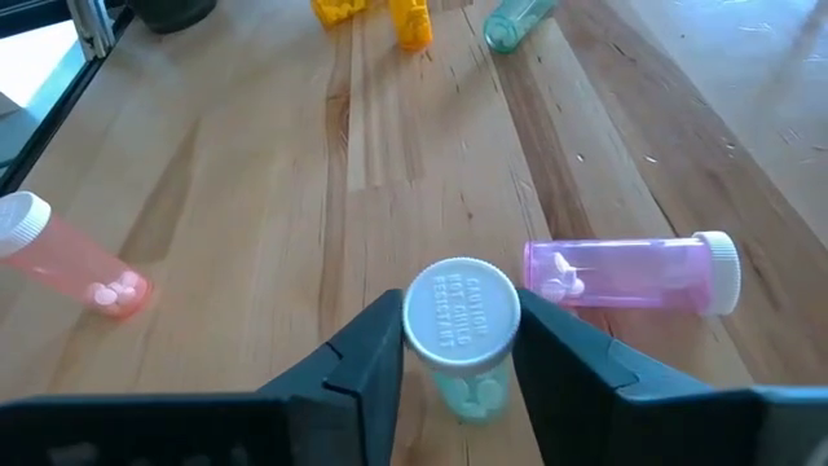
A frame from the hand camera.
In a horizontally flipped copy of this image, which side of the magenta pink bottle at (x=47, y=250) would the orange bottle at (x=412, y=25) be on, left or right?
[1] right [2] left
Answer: [2] left
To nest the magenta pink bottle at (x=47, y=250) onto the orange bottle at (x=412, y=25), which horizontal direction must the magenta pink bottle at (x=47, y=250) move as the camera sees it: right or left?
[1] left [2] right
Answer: [2] right
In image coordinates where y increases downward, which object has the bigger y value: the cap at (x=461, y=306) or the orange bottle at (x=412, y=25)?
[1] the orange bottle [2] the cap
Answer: [2] the cap
